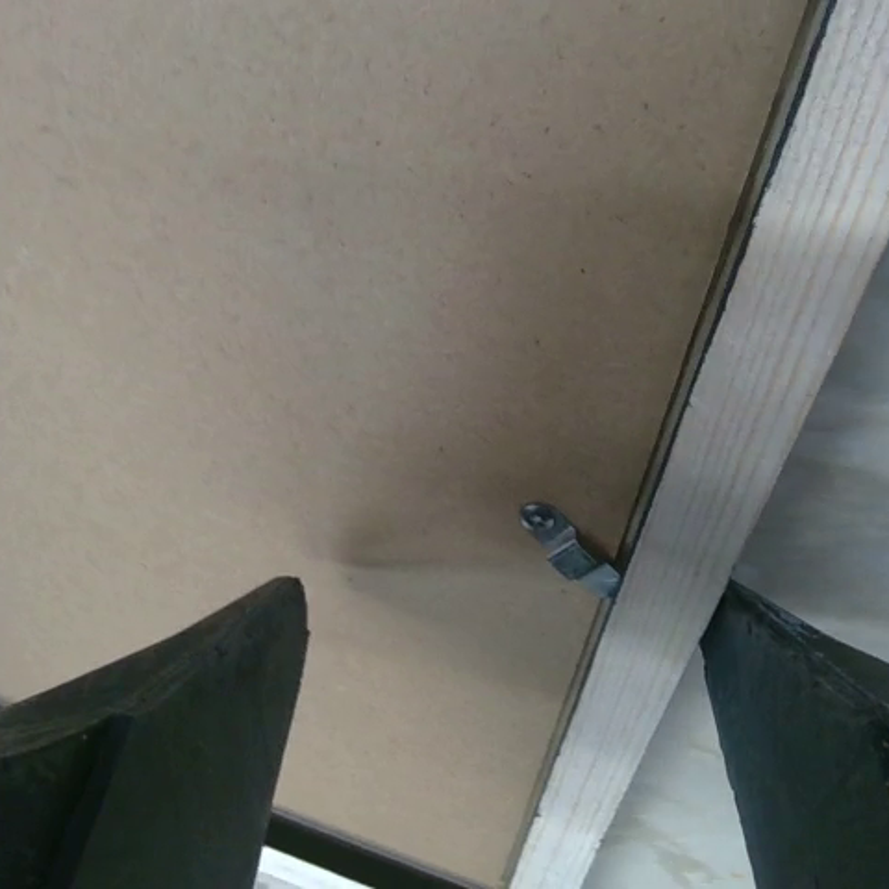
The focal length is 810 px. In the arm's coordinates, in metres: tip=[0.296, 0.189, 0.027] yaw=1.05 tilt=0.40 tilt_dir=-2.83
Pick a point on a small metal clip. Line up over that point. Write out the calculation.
Small metal clip: at (545, 523)
Going straight down, the gripper lands at: (512, 569)
Error right in the image ~ 0.007 m
Error up in the image ~ 0.014 m
Image right, in the arm's axes = (cos(yaw), sin(yaw)) = (cos(1.05), sin(1.05)) = (0.498, 0.867)
Image up, in the arm's axes = (-sin(yaw), cos(yaw)) = (-0.867, 0.498)
Move = error right * image right + error up * image up = 0.007 * (0.498, 0.867) + 0.014 * (-0.867, 0.498) = (-0.009, 0.013) m
Target = tip + move = (0.296, 0.189) + (-0.009, 0.013) = (0.287, 0.202) m
Distance to move = sqrt((-0.009)**2 + 0.013**2) = 0.016 m
Lined up already (within 0.02 m)? 0.016 < 0.02, so yes
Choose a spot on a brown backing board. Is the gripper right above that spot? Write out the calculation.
Brown backing board: at (208, 286)
Going straight down, the gripper lands at: (512, 569)
Error right in the image ~ -0.055 m
Error up in the image ~ 0.052 m
Image right, in the arm's axes = (cos(yaw), sin(yaw)) = (cos(1.05), sin(1.05)) = (0.498, 0.867)
Image up, in the arm's axes = (-sin(yaw), cos(yaw)) = (-0.867, 0.498)
Move = error right * image right + error up * image up = -0.055 * (0.498, 0.867) + 0.052 * (-0.867, 0.498) = (-0.072, -0.022) m
Target = tip + move = (0.296, 0.189) + (-0.072, -0.022) = (0.224, 0.167) m
Distance to move = sqrt((-0.072)**2 + (-0.022)**2) = 0.075 m
Lined up (within 0.02 m)? 0.075 >= 0.02, so no
